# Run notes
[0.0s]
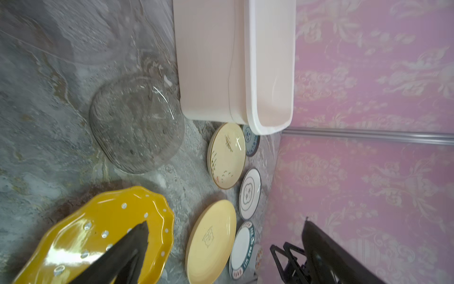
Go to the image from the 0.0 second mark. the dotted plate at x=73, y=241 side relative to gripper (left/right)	Left
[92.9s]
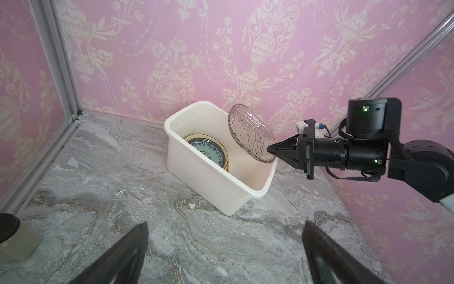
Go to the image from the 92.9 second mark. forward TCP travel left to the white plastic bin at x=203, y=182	30.7cm
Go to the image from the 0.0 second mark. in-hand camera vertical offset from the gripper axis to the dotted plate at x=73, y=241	Down by 11.0cm
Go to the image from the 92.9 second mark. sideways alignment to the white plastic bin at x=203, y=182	Left by 5.9cm
